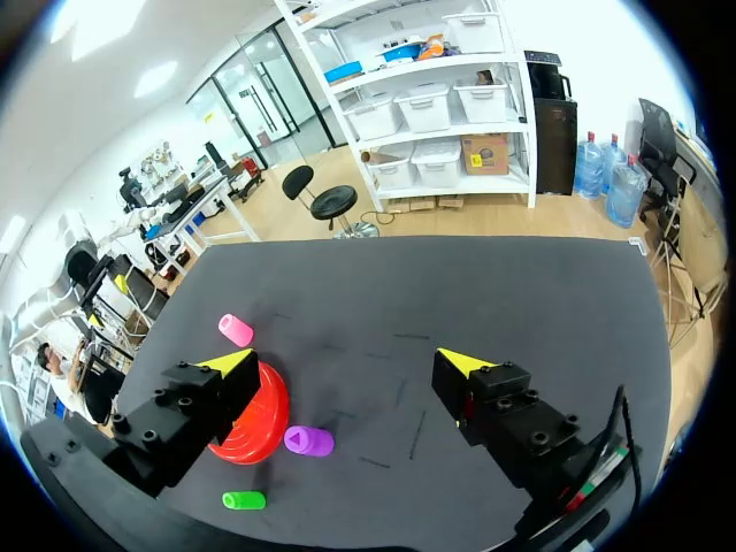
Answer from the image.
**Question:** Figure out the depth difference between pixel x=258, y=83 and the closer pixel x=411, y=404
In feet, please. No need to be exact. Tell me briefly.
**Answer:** Pixel x=258, y=83 is 8 feet farther back.

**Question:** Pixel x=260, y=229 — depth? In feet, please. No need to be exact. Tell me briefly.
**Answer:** That's 8 feet.

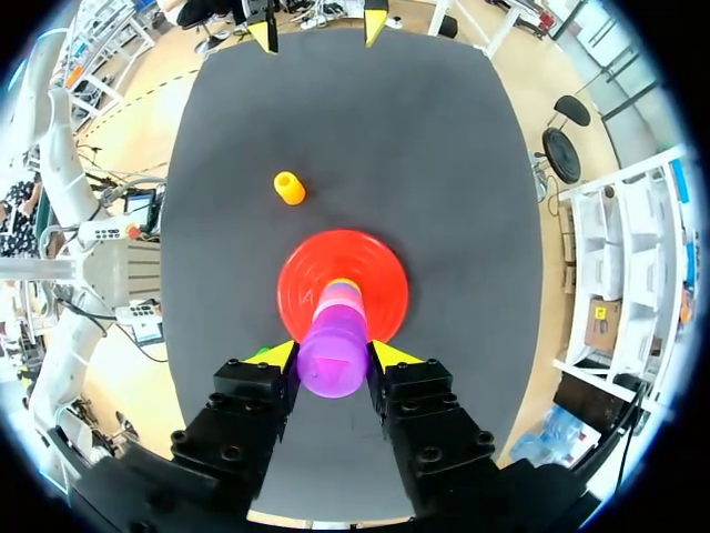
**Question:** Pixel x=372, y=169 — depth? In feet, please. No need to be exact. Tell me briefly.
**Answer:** That's 1 foot.

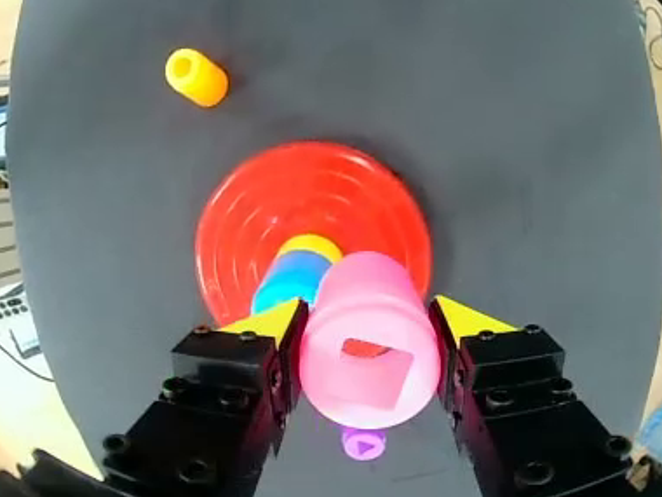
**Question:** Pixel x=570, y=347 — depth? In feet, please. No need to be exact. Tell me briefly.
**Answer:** That's 1 foot.

